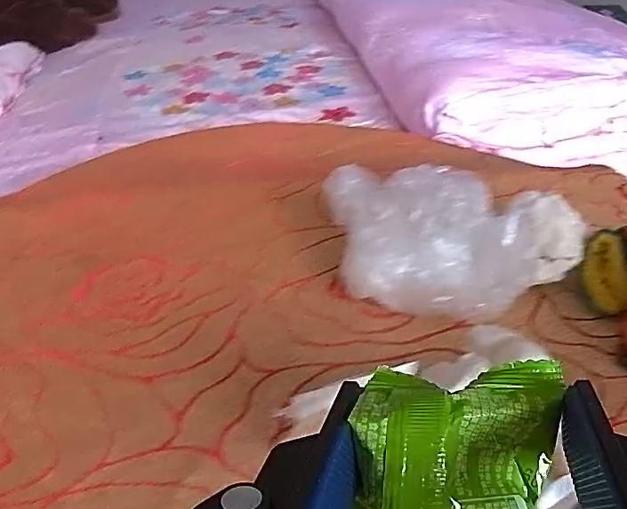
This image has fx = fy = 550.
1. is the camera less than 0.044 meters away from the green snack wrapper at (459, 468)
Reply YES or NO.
NO
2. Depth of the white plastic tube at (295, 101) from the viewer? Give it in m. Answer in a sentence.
There isn't a white plastic tube in this view.
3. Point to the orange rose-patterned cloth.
(63, 313)
